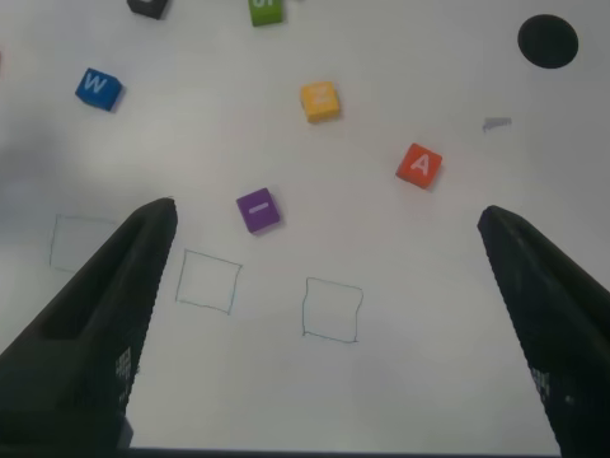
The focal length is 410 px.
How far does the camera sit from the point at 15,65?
39.7 cm

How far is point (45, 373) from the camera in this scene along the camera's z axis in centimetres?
6.9

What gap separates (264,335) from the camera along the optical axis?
0.355 m

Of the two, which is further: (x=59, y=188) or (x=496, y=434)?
(x=59, y=188)

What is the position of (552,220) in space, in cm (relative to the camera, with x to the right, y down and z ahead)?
(22.5, -0.7, 37.8)

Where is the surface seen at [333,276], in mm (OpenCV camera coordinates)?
(25, 42, 365)

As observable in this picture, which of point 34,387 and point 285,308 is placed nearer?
point 34,387

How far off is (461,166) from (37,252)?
0.395 meters

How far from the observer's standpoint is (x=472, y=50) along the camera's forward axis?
40.8 cm

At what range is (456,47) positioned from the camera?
0.408 metres

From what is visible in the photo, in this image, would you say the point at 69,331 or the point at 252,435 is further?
the point at 252,435

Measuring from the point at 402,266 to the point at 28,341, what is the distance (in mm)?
324

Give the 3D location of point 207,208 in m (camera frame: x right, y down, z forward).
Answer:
(-0.088, -0.019, 0.374)

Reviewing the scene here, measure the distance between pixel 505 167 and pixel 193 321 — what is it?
12.43 inches

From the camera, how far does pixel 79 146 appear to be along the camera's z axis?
0.382 metres

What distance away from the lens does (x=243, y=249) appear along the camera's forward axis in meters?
0.367

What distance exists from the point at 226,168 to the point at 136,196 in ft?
0.283

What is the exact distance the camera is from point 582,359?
0.276 ft

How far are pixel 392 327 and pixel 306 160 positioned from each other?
167mm

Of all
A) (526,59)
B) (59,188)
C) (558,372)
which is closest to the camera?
(558,372)

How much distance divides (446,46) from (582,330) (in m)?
0.388

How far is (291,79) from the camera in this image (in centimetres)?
39.8

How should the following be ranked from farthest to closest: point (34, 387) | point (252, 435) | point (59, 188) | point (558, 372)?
point (59, 188) → point (252, 435) → point (558, 372) → point (34, 387)
